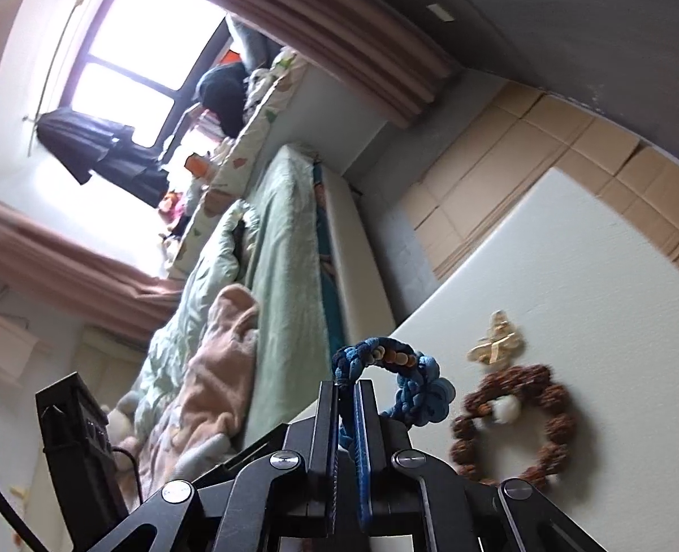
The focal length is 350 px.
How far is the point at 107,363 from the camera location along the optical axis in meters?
2.11

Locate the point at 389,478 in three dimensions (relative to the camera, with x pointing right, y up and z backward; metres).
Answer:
(0.012, -0.047, -0.071)

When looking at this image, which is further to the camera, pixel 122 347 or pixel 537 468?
pixel 122 347

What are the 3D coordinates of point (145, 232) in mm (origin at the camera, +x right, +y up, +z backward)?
(-1421, 345, -2263)

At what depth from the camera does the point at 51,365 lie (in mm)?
1790

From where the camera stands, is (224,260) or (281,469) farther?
(224,260)

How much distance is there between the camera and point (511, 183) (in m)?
0.88

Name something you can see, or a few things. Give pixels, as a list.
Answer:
- blue braided bracelet [411,384]

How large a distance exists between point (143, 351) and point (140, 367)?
0.410 feet

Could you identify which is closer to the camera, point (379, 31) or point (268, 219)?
point (268, 219)

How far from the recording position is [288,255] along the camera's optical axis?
2.648 ft

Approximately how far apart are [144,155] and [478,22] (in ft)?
7.04

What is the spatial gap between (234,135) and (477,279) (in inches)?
71.07

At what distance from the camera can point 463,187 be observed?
3.507ft

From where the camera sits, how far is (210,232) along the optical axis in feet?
6.12

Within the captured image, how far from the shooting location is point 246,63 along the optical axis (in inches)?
65.20

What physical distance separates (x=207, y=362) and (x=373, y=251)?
0.88 meters

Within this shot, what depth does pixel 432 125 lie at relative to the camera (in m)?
1.41
